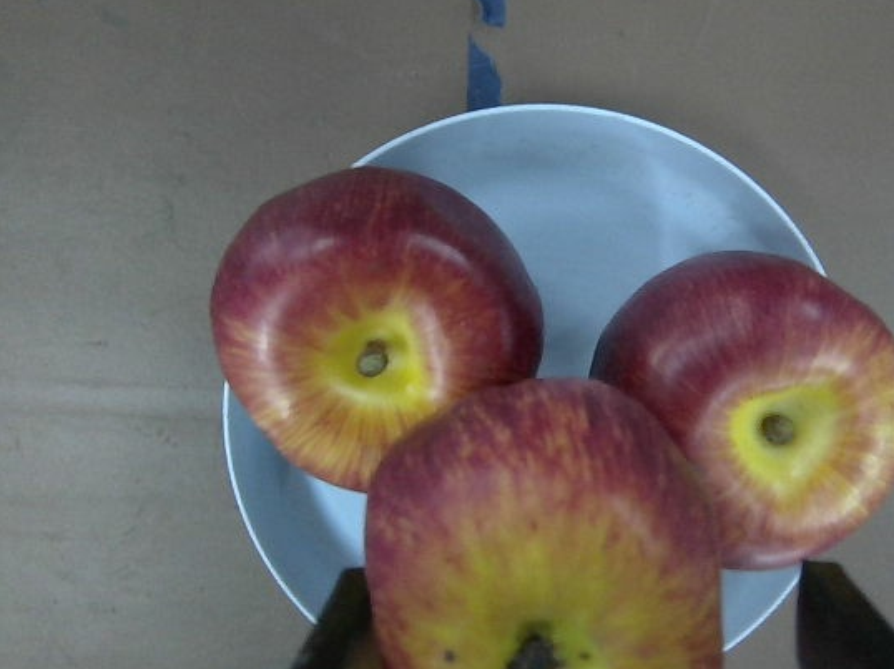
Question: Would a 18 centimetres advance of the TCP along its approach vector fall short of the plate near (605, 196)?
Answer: Nope

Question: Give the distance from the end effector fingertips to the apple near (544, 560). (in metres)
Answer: About 0.052 metres

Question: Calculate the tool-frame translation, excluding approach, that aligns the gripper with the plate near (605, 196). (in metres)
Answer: 0.010 metres right, 0.085 metres up

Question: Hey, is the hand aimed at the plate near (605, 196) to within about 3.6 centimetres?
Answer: Nope

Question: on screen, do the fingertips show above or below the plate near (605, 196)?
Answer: Below

